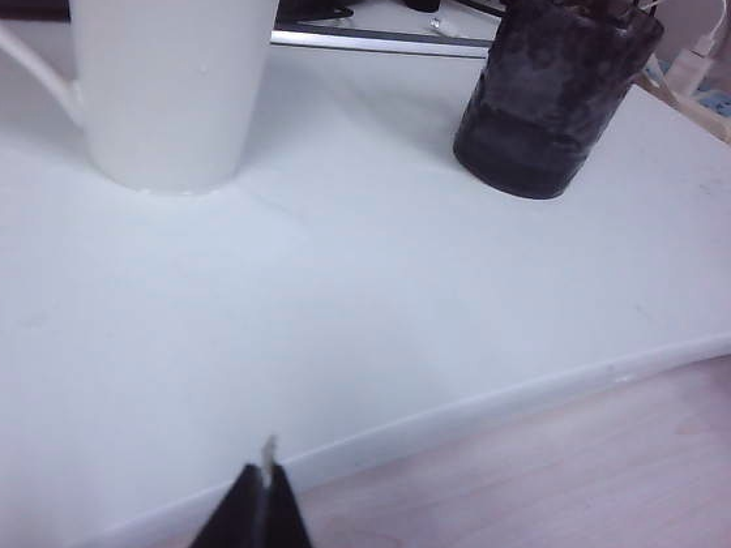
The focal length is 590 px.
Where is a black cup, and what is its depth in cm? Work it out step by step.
Location: (555, 82)
Endpoints: (487, 61), (611, 117)
Apparent span = √((611 - 487)² + (117 - 61)²) = 136 px
Real span ≈ 6.9 cm
Distance from the camera = focal length · real span / apparent span = 590 · 6.9 / 136 = 29.9 cm
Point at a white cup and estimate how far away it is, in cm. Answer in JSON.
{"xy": [176, 51], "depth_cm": 21.6}
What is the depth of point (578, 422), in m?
0.222
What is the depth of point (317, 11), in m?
0.455
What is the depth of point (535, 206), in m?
0.327
